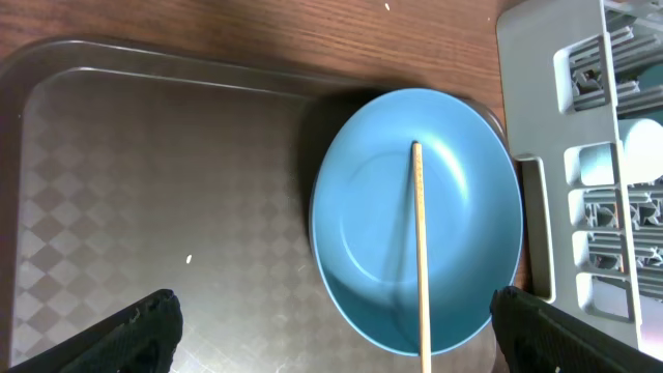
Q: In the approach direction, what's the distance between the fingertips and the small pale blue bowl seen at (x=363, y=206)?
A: Roughly 17.8 centimeters.
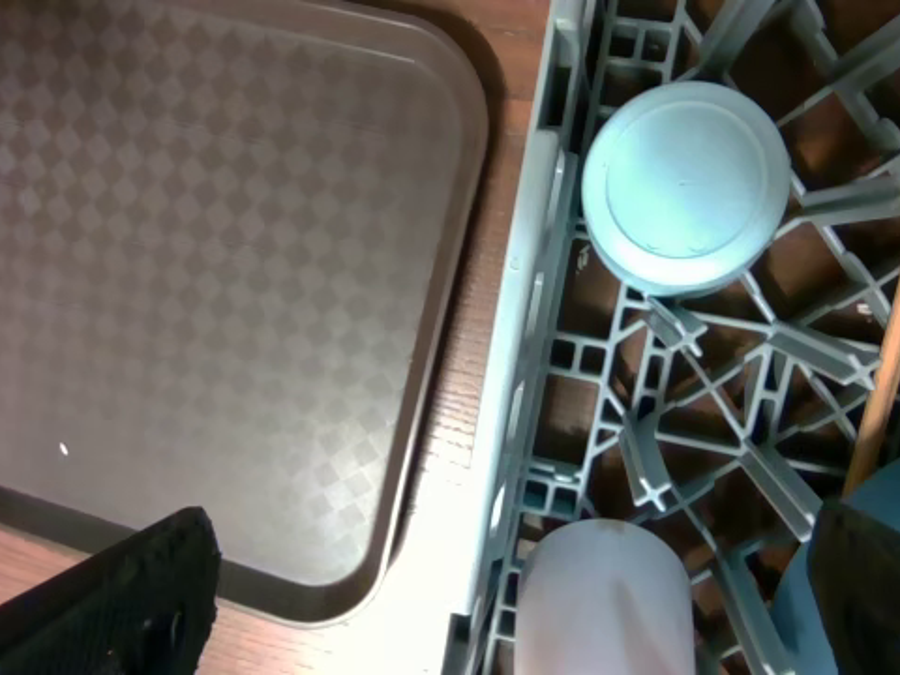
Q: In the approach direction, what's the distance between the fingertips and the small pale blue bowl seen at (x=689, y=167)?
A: Roughly 10.0 centimeters.
